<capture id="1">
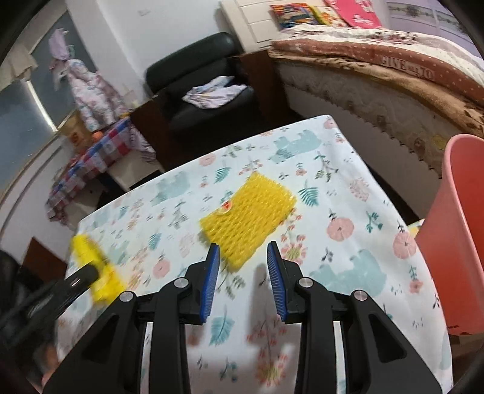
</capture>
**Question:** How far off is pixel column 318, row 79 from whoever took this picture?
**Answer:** 63.2 cm

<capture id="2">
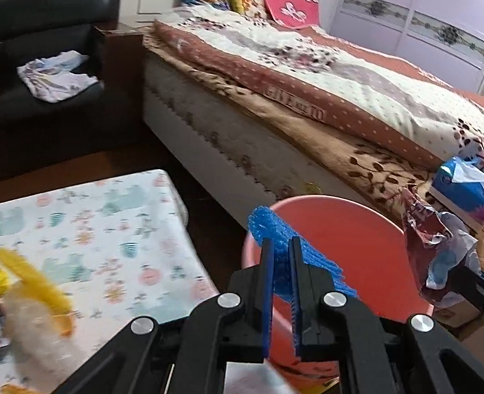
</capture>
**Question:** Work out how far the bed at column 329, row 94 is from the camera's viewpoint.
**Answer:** 58.0 cm

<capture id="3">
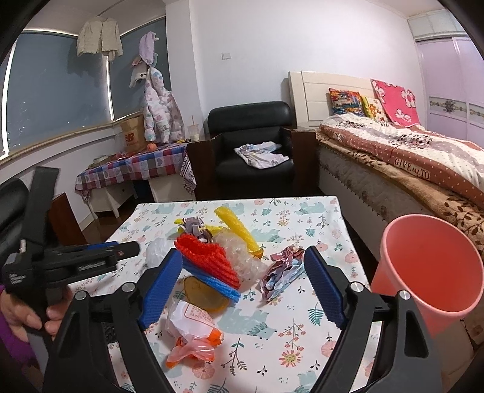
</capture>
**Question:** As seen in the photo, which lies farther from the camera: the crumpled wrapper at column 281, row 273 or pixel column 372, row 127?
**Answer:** pixel column 372, row 127

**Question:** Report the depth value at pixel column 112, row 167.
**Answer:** 130.2 cm

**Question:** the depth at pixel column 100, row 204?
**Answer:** 150.4 cm

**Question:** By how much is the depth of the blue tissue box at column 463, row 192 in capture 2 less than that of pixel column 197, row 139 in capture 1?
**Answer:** 67.8 cm

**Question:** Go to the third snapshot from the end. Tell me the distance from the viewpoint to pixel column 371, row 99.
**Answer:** 41.6 cm

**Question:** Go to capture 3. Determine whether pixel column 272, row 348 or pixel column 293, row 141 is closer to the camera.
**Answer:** pixel column 272, row 348

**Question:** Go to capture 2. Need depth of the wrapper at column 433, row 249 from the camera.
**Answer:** 15.6 cm

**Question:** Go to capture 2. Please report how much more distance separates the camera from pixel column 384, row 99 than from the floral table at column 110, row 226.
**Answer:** 23.7 cm

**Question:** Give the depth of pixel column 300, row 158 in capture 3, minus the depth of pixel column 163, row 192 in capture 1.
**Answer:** 98.1 cm

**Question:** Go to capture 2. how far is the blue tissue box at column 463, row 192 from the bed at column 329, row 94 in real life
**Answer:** 36.1 cm

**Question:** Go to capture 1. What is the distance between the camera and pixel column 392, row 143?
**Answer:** 41.5 cm

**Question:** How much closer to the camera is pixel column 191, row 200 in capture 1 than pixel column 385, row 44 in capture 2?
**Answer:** 202.5 cm

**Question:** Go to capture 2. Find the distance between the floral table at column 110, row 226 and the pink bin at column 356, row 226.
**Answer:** 31.9 cm

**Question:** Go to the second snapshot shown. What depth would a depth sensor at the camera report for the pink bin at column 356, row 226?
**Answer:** 36.4 cm

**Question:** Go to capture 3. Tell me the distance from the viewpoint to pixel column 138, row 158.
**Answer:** 128.1 cm

